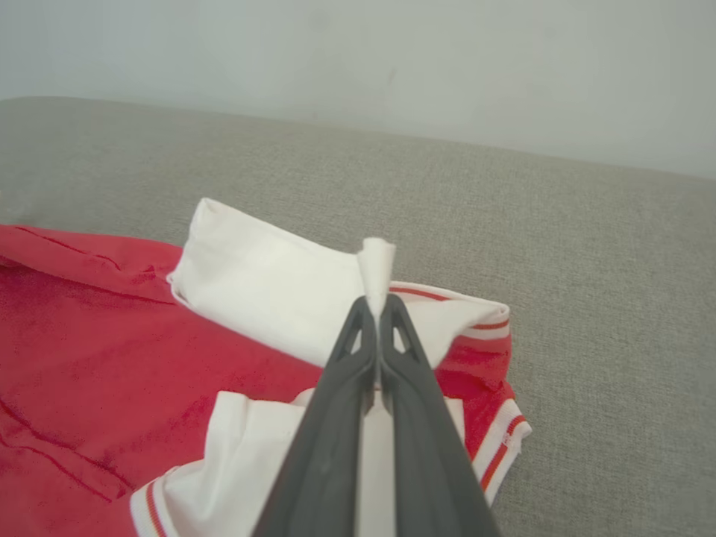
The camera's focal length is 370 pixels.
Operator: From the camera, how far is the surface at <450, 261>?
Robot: Approx. 24.4 centimetres
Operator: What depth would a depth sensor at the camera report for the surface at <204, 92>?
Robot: Approx. 59.2 centimetres
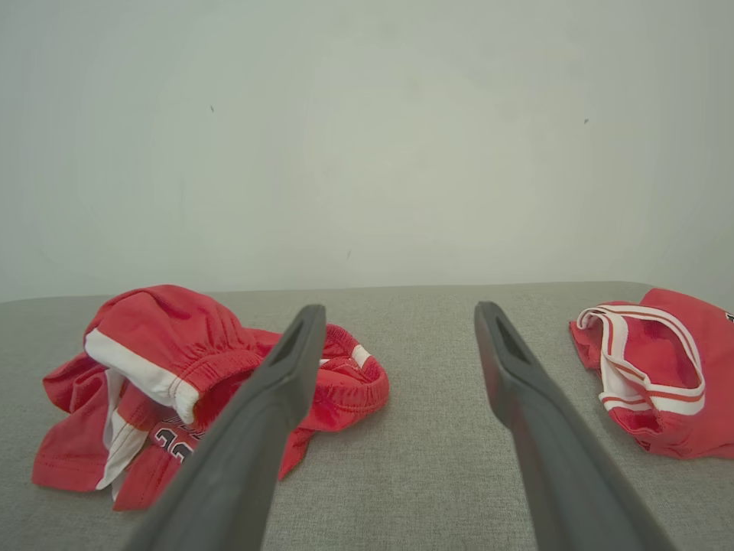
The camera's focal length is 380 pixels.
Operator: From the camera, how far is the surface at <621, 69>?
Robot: Approx. 51.0 centimetres
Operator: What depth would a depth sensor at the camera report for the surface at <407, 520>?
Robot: Approx. 20.4 centimetres
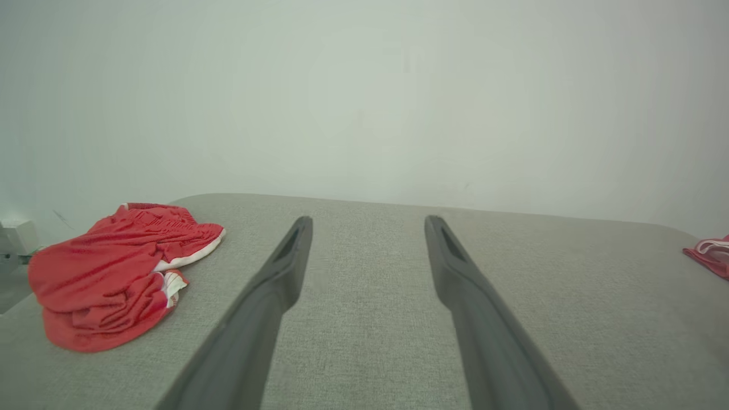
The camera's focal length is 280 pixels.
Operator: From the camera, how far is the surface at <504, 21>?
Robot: Approx. 53.6 centimetres
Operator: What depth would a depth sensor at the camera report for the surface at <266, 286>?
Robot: Approx. 7.4 centimetres
